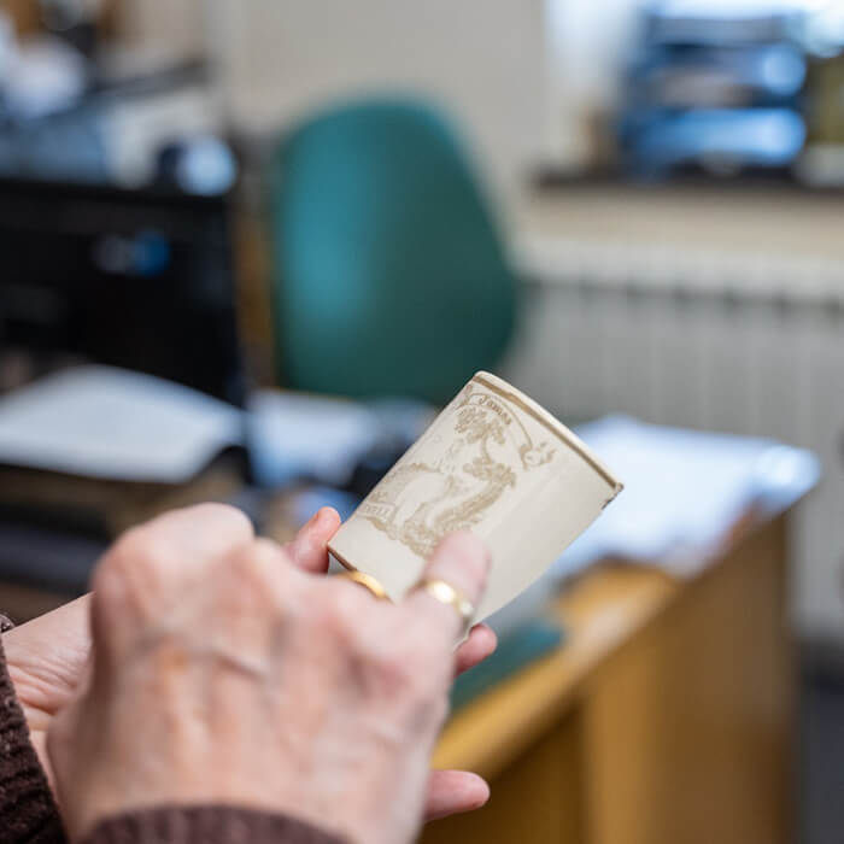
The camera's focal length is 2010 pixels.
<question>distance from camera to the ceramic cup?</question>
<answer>That's 0.600 m.</answer>
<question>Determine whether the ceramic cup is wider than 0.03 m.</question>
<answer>Yep</answer>
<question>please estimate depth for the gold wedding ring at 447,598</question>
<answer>Close to 0.538 m.</answer>
